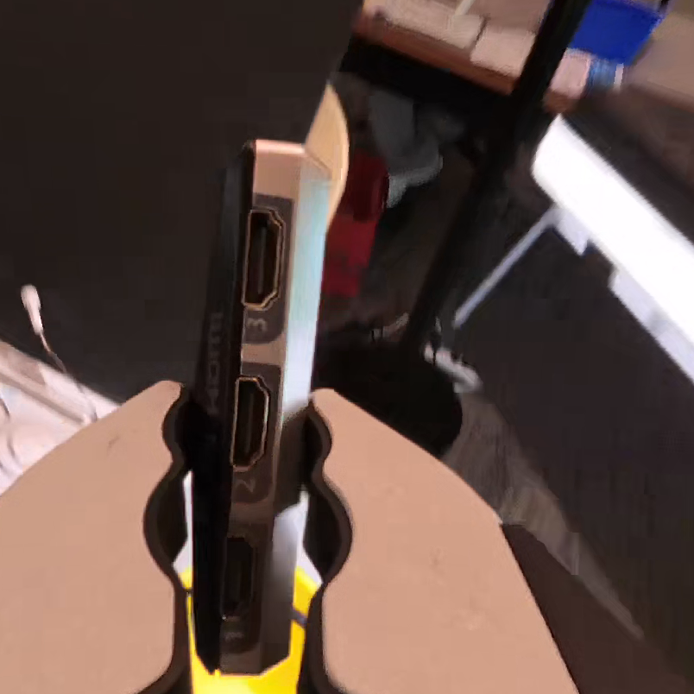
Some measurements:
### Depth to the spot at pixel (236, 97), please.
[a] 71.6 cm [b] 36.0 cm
b

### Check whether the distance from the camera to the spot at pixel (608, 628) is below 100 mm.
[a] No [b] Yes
b

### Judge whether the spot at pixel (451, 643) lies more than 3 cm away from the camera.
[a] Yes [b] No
a

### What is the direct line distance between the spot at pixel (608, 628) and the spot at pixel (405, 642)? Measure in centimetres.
2.4 cm

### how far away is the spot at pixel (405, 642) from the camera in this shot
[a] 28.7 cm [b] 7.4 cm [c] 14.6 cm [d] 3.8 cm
b

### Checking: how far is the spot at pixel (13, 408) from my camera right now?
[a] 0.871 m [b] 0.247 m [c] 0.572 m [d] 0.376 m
c

